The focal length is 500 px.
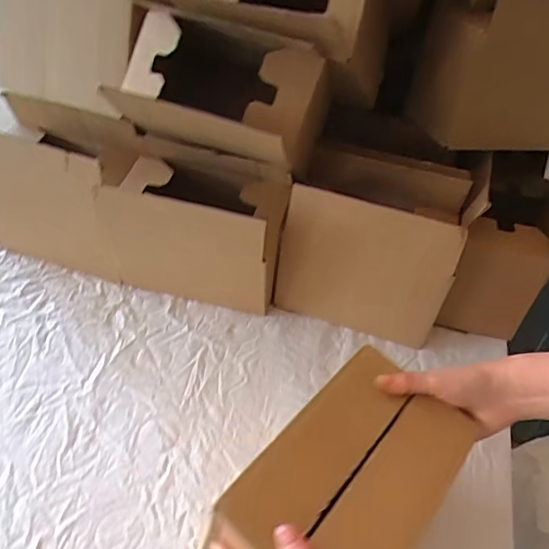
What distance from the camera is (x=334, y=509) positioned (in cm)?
37.6

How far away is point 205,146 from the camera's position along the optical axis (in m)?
0.666

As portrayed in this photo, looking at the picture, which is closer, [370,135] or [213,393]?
[213,393]

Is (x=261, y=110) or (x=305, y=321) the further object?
(x=305, y=321)

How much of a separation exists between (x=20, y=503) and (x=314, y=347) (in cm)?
40.6

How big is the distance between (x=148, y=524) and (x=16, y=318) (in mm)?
380

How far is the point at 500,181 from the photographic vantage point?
779mm

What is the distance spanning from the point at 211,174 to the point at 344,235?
0.220m

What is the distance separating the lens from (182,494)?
21.79 inches

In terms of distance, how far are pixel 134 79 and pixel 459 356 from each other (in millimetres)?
595

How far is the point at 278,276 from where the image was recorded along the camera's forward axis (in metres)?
0.742

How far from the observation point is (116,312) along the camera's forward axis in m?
0.760

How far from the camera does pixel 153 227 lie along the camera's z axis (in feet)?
2.173

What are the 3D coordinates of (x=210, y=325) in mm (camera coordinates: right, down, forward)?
(-95, 77, 749)

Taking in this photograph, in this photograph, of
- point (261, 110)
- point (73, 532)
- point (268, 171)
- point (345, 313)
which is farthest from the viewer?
point (345, 313)

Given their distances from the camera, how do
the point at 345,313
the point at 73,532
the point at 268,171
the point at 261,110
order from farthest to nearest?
the point at 345,313 → the point at 268,171 → the point at 261,110 → the point at 73,532

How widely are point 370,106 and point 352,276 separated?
26.2cm

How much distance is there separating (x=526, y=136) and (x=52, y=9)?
0.684m

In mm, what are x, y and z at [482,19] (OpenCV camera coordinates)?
(258, -317, 621)

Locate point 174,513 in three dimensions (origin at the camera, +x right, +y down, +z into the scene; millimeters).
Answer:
(-108, 257, 537)

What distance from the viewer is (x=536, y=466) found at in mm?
935

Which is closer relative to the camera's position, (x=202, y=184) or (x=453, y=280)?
(x=453, y=280)

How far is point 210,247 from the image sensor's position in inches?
26.38
